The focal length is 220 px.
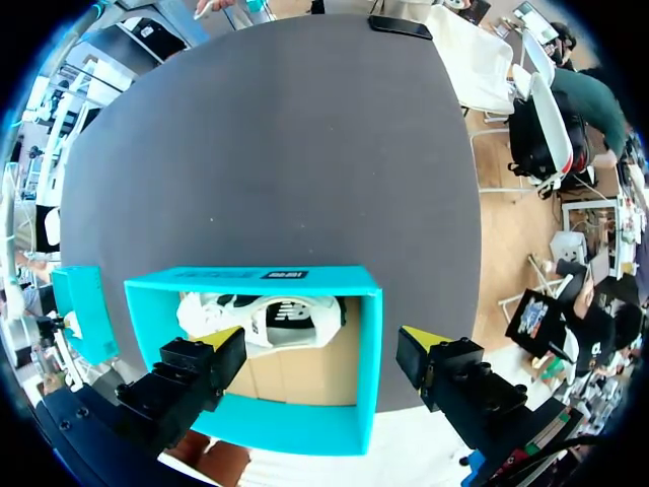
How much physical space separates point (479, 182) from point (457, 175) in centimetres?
102.8

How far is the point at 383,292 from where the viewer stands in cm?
34.0

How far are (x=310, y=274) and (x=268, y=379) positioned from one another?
25.9 centimetres

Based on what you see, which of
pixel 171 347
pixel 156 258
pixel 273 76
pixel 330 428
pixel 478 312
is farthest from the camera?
pixel 478 312

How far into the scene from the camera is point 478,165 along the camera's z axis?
0.999 m

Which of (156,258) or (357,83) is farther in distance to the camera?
(156,258)

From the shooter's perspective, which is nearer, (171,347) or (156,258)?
(171,347)

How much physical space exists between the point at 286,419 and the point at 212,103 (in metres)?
0.660

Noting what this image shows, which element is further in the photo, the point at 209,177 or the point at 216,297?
the point at 209,177

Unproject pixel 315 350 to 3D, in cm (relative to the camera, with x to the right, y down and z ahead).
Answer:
(-1.2, 17.9, 34.8)

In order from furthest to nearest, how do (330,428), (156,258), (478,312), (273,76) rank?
1. (478,312)
2. (156,258)
3. (273,76)
4. (330,428)

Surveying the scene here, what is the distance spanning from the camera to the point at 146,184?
359 mm

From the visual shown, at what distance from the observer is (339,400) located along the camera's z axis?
352mm

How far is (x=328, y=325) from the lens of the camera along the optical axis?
238 millimetres

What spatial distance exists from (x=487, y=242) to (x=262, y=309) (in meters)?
1.347

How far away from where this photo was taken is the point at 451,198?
321 mm

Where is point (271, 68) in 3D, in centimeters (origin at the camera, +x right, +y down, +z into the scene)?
(-10.8, -37.8, 32.3)

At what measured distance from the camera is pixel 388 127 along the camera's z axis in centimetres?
31.9

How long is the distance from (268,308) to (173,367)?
251 millimetres

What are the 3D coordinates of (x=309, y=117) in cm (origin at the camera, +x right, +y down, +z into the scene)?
(-2.3, -23.1, 32.7)

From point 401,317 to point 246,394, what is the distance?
1.182 ft

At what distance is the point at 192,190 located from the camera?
351mm

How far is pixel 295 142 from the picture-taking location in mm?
332
